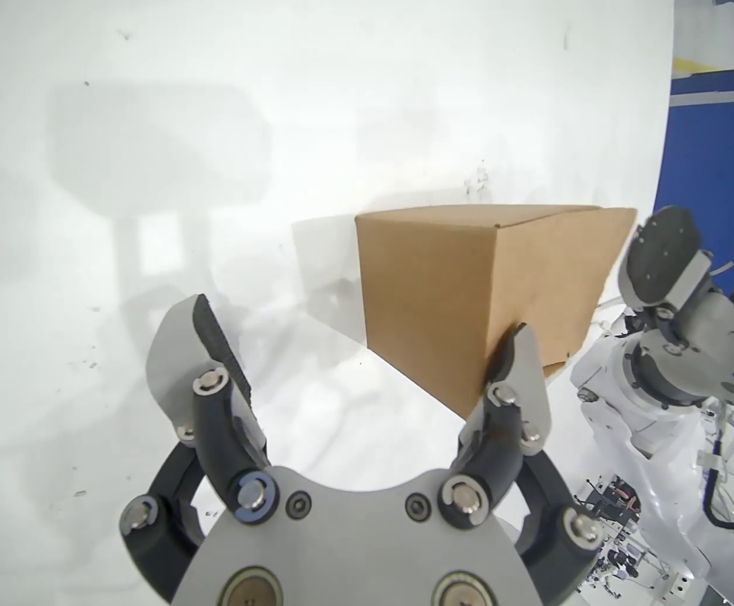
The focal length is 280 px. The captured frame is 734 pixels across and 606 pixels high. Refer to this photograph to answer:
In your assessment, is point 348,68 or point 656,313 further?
point 656,313

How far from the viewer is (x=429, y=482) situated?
0.201 feet

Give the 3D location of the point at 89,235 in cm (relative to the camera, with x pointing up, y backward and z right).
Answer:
(2.4, -8.9, -9.6)

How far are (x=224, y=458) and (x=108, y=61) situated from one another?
124mm

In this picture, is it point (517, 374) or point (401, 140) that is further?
point (401, 140)

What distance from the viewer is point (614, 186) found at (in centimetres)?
30.5

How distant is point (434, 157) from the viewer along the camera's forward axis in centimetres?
16.2

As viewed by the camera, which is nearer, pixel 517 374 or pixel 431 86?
pixel 517 374

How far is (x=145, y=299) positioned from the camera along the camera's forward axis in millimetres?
103

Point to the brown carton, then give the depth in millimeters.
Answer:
[461,298], 101 millimeters

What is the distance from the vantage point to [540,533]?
65 mm

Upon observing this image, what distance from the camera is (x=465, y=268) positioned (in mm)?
96

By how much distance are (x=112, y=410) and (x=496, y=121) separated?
0.848 ft

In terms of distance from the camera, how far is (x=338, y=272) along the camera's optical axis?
0.148m

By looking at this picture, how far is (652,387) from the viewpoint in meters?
0.214

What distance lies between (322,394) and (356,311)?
54 mm

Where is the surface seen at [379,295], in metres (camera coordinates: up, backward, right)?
(0.004, -0.146, 0.007)

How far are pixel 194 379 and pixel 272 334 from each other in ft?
0.196
